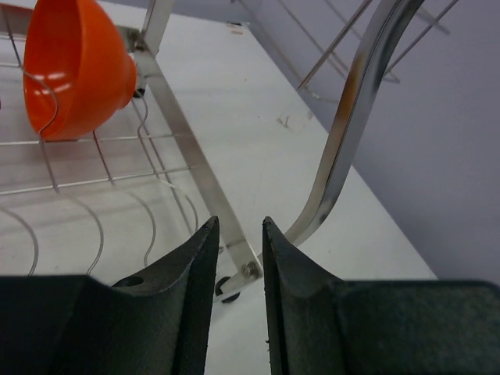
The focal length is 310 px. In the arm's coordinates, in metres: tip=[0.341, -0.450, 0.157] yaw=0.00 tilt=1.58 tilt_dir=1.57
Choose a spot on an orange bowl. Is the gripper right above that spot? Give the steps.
Orange bowl: pixel (91, 66)
Spot straight below the gripper: (159, 327)
Gap right in the image ≈ -0.102 m
Gap up in the image ≈ 0.109 m
Image right, in the arm's axes = (cos(yaw), sin(yaw)) = (cos(0.00), sin(0.00)) = (1.000, 0.000)
Image up, in the arm's axes = (-sin(yaw), cos(yaw)) = (0.000, 1.000)
Move = gap right × image right + gap up × image up = -0.102 × (1.000, 0.000) + 0.109 × (0.000, 1.000) = (-0.102, 0.109) m
Goal = tip + move = (0.341, -0.450) + (-0.102, 0.109) = (0.239, -0.341) m
Distance to move = √((-0.102)² + 0.109²) = 0.149 m
Lined up (within 0.02 m)? 0.149 ≥ 0.02, so no
